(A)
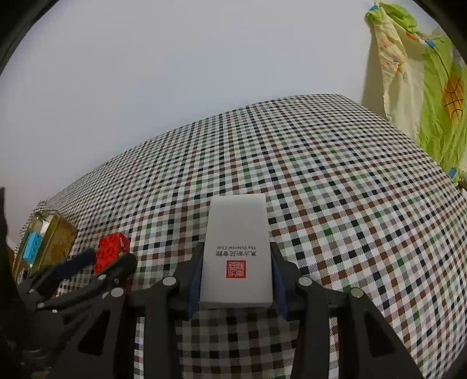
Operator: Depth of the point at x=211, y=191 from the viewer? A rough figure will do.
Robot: 0.19 meters.
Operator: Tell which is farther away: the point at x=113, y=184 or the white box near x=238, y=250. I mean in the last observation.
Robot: The point at x=113, y=184.
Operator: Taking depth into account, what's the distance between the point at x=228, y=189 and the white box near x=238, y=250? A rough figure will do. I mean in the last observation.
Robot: 0.09 meters.
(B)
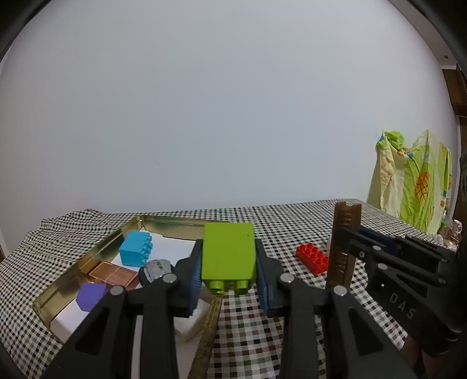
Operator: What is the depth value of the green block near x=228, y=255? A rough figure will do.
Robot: 0.09 meters.
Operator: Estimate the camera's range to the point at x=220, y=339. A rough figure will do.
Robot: 0.12 meters.
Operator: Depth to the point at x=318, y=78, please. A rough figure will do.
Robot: 0.37 meters.
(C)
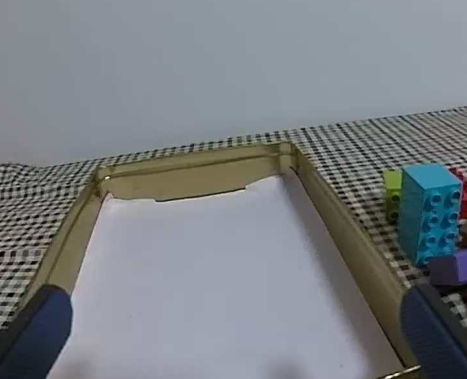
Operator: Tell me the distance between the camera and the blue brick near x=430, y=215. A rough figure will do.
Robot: 0.21 meters.
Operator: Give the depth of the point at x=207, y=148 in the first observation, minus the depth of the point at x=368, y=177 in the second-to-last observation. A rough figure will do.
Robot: -0.25 meters.
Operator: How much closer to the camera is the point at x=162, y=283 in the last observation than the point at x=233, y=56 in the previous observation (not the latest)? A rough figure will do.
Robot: 0.08 meters.
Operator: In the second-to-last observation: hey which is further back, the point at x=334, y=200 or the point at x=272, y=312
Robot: The point at x=334, y=200.
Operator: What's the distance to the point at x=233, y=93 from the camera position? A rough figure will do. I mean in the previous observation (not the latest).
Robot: 0.37 meters.
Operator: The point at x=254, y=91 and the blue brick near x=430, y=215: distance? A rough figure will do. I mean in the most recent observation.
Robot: 0.34 meters.
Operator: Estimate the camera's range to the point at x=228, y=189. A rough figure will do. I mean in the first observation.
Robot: 0.19 meters.
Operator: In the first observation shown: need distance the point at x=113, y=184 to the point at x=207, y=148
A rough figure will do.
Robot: 0.18 meters.
